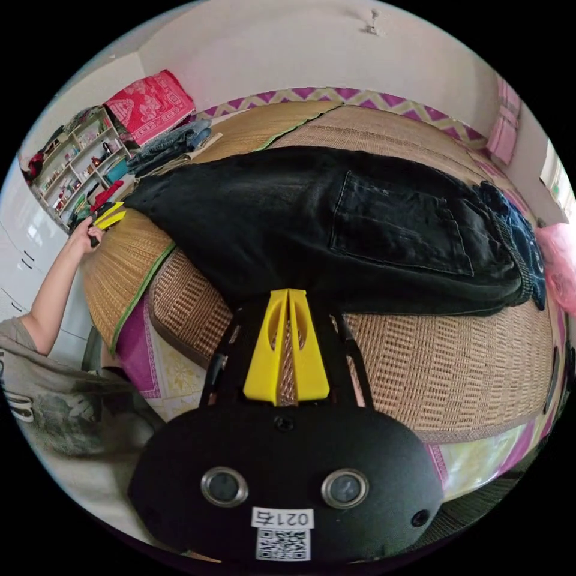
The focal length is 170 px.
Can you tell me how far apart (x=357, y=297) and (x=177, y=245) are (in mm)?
365

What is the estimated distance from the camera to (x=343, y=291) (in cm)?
23.4

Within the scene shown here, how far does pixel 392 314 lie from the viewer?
22.7 cm

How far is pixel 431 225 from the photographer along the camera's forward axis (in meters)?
0.27

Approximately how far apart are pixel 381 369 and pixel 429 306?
127 millimetres

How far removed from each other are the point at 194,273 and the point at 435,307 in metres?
0.41

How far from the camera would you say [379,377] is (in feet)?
0.64

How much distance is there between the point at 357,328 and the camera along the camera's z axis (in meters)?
0.22

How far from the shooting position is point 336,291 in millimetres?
235

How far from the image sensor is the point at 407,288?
224 mm

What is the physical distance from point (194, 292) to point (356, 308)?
0.26 metres

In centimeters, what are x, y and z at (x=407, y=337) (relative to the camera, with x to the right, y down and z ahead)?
(16.9, 5.9, 21.3)

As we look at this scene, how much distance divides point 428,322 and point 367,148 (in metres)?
0.67

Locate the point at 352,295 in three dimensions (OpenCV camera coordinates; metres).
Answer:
(0.086, -0.002, 0.234)

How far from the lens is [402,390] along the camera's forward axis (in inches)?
7.24

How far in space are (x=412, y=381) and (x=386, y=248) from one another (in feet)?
0.65

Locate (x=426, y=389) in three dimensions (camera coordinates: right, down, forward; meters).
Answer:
(0.193, 0.133, 0.179)

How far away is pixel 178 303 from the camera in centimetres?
26.2
